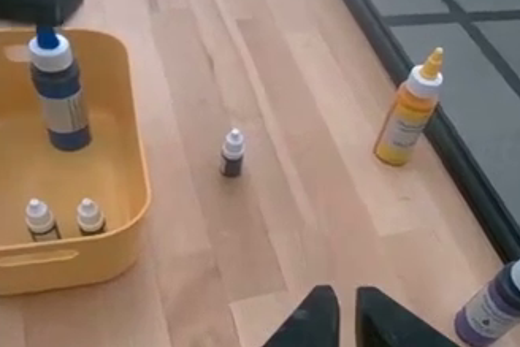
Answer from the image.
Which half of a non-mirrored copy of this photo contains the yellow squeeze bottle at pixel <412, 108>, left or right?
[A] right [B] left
[A] right
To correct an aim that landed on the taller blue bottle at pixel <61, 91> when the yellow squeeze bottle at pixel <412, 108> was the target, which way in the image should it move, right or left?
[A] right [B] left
[A] right
